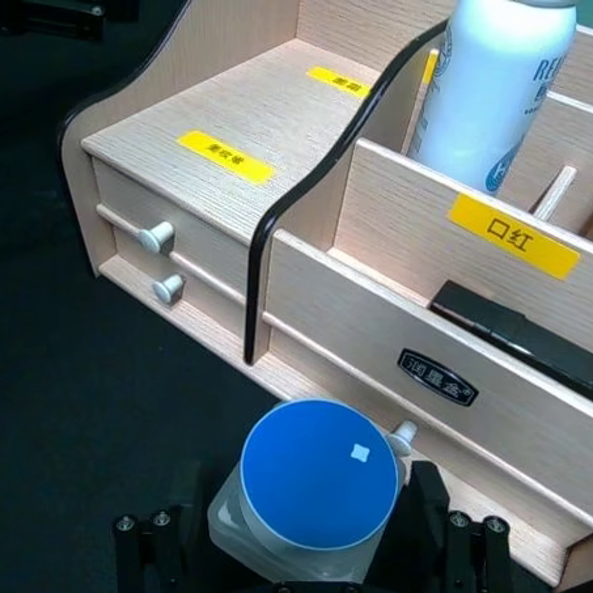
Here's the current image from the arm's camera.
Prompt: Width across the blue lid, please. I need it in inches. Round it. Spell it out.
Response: Two inches.

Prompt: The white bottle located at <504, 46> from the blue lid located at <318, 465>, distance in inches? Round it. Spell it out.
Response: Six inches.

